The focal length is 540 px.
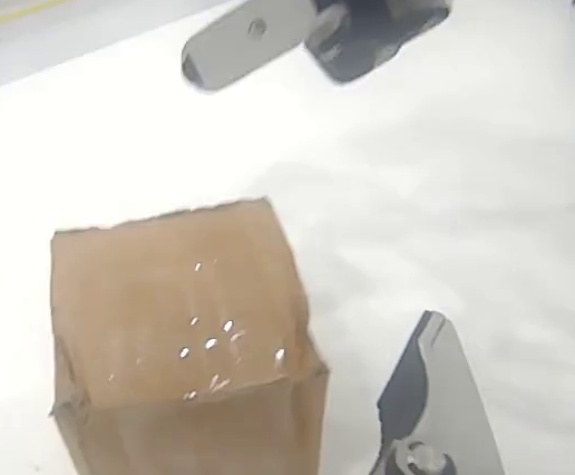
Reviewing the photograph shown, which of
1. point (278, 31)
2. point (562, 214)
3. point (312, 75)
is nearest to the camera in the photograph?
point (278, 31)

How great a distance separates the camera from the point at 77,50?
2.215m

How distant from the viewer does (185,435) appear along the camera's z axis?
0.475 feet

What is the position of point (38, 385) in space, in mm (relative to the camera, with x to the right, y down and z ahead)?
(-114, 69, 228)

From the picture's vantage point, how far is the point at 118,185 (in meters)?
0.354

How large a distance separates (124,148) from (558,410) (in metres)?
0.303

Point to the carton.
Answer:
[187, 368]

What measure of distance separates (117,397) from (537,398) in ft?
0.574

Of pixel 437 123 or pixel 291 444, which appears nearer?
pixel 291 444

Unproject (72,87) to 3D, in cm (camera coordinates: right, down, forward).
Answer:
(-19.1, -13.9, 46.8)

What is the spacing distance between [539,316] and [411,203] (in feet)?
0.305

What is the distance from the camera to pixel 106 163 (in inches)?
14.71

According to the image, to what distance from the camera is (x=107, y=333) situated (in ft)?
0.477

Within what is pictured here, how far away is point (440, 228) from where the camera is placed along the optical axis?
1.033 feet

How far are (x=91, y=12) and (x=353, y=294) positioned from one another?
2.718 meters

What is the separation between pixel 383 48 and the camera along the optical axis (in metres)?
0.203

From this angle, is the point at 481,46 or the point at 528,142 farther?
the point at 481,46

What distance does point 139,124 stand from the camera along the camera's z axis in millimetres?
416
